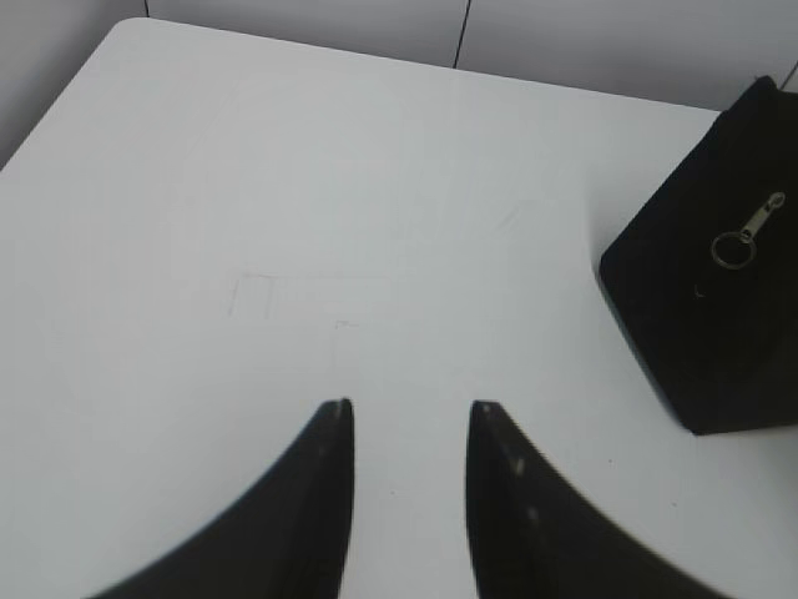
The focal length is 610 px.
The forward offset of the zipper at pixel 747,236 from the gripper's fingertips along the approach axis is 0.242 m.
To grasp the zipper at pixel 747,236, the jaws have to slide right.
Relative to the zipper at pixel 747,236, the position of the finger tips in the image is lower.
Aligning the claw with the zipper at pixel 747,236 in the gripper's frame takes 0.195 m right and 0.027 m down.
